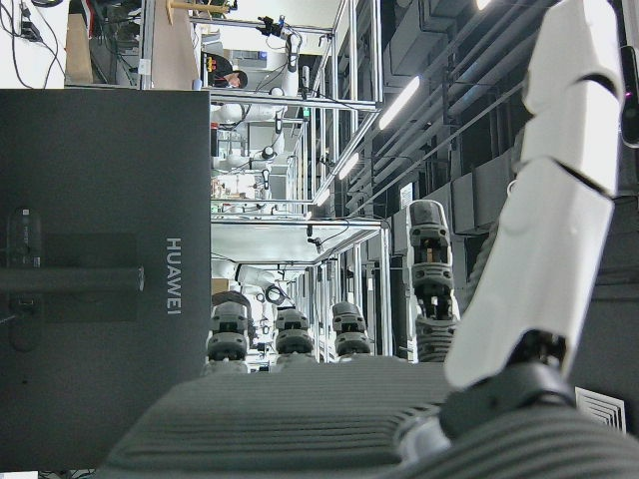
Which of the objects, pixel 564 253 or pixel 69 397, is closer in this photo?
pixel 564 253

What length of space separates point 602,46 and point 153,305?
642 mm

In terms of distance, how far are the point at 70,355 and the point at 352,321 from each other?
22.10 inches

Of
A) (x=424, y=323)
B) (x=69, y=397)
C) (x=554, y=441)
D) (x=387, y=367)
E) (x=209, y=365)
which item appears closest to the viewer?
(x=554, y=441)

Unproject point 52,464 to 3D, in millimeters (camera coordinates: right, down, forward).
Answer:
(-373, 309, 638)

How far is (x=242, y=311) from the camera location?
0.269m

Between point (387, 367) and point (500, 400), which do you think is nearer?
point (500, 400)

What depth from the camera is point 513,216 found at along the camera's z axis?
8.6 cm

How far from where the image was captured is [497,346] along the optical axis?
7.7 centimetres

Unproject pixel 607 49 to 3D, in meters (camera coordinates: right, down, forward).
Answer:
(0.065, -0.044, 0.105)

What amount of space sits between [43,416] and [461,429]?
729mm

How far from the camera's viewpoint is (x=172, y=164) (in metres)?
0.660

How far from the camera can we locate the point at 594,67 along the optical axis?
110 mm

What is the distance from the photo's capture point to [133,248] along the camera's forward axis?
2.135 ft

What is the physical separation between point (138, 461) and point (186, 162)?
0.627m

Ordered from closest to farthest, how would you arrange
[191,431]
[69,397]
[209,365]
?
1. [191,431]
2. [209,365]
3. [69,397]

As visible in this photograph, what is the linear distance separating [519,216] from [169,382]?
0.658m

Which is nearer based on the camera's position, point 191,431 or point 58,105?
point 191,431

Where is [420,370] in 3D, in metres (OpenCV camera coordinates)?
(0.022, 0.029, 0.103)

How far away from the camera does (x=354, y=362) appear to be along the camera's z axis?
11.0 centimetres

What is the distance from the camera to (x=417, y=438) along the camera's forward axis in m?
0.073

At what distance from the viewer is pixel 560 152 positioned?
3.27 inches

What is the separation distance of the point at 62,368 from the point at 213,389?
2.162ft
